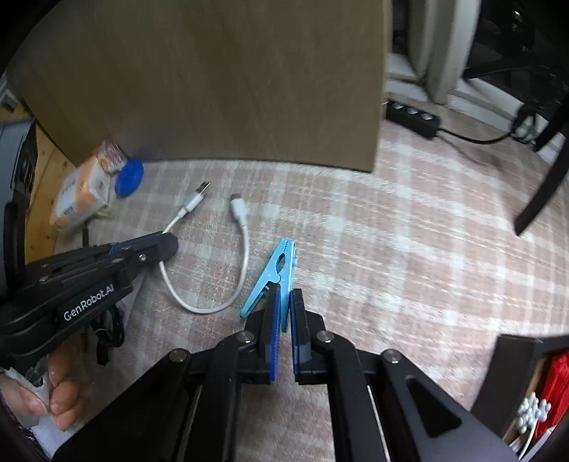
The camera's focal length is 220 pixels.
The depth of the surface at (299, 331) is 8.3 cm.
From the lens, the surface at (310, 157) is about 15.8 cm away.
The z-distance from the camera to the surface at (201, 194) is 18.0 cm.
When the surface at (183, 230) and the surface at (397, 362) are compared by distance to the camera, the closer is the surface at (397, 362).
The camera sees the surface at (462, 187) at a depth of 12.8 cm.
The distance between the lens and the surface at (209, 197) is 17.9 cm.
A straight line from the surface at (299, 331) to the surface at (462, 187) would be 16.3 cm long.
